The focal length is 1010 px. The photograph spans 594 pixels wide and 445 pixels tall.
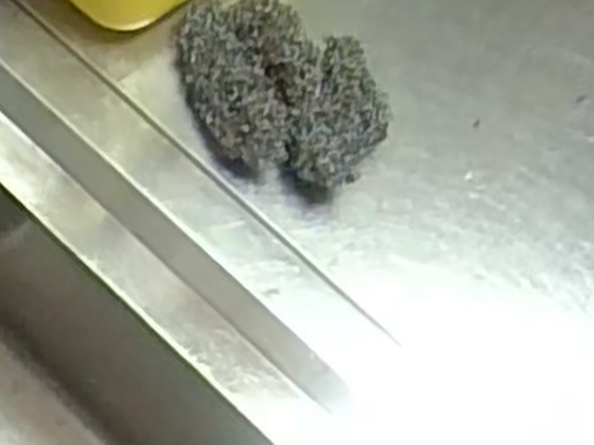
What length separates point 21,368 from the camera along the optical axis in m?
0.850

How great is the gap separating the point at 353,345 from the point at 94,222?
0.180m

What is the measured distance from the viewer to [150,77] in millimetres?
671

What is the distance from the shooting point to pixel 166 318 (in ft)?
2.059

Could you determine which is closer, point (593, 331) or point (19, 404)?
point (593, 331)

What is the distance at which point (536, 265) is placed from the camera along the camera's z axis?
675 mm

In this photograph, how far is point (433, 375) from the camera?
0.623 meters

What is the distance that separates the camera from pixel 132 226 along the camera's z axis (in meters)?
0.637

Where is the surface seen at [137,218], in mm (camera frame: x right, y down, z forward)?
(-101, -3, 637)

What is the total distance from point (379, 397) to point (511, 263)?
13.0cm

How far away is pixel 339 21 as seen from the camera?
0.719 meters

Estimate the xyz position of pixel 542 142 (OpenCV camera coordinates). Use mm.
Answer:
(168, -55, 713)

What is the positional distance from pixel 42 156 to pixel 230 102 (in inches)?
5.03

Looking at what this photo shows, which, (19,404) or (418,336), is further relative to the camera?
(19,404)

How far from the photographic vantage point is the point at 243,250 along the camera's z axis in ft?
2.071

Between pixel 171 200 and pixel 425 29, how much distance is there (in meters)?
0.234

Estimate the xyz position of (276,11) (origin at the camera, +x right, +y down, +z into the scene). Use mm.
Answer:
(-14, -139, 664)

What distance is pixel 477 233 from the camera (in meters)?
0.673

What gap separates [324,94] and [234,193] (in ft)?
0.281

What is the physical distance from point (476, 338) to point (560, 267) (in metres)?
0.086
